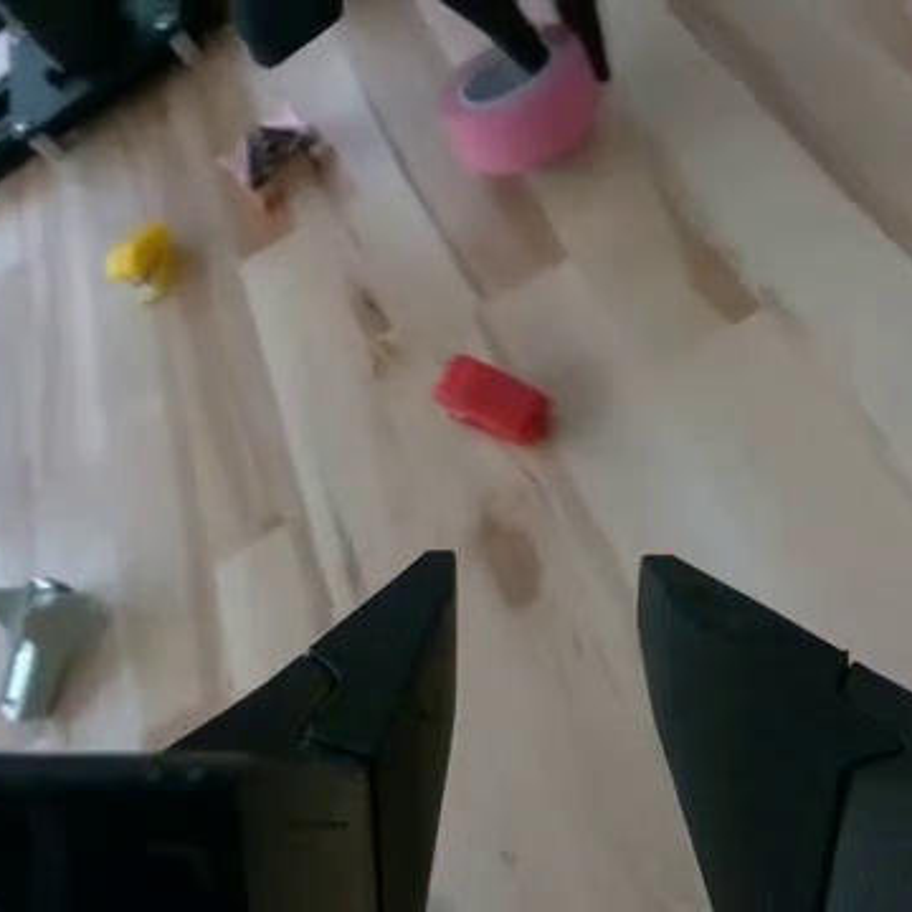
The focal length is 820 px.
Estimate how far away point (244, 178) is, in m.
0.399
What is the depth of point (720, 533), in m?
0.245
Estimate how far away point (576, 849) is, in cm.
22.4
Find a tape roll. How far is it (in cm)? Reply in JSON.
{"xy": [518, 115], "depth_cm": 30.7}
